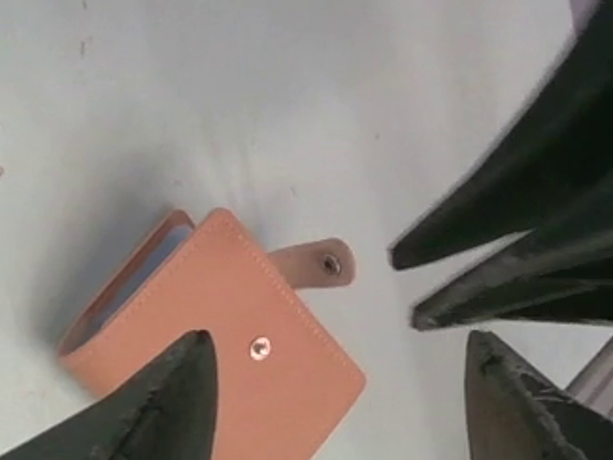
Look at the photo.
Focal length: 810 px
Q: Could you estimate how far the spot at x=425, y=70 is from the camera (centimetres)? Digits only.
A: 47.0
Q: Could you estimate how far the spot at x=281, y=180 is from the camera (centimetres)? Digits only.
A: 36.8
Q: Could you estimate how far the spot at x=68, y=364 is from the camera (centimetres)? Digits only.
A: 26.7
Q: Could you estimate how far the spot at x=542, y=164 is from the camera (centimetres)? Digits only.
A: 25.0
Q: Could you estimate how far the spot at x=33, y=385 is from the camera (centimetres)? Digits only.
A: 26.9
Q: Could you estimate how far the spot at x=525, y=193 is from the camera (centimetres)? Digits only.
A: 25.8
